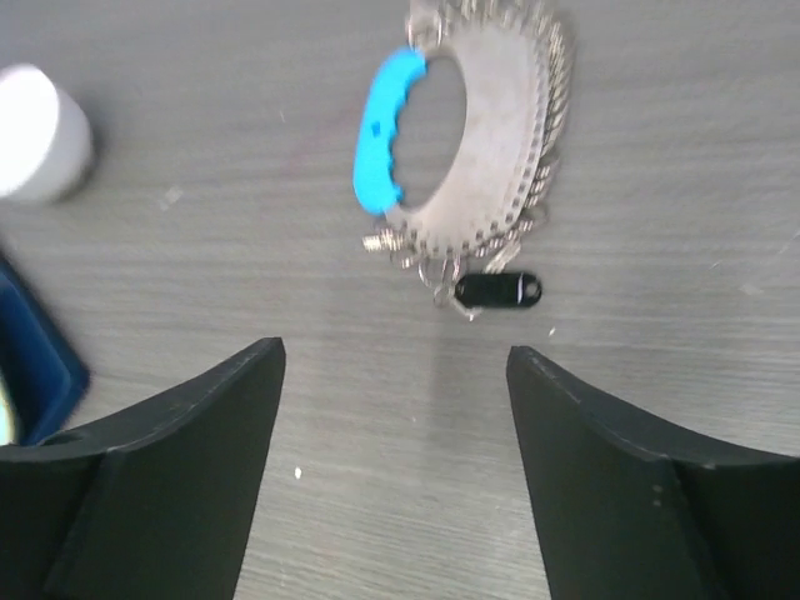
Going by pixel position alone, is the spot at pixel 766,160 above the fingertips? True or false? True.
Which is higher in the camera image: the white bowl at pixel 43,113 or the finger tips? In the camera image, the white bowl at pixel 43,113 appears higher than the finger tips.
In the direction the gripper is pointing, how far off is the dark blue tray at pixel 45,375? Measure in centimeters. Something like 11.9 centimeters.
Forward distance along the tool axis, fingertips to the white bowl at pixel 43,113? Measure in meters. Something like 0.306 meters.
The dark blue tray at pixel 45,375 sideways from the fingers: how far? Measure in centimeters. Approximately 28.3 centimeters left.
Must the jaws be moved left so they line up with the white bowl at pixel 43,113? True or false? True
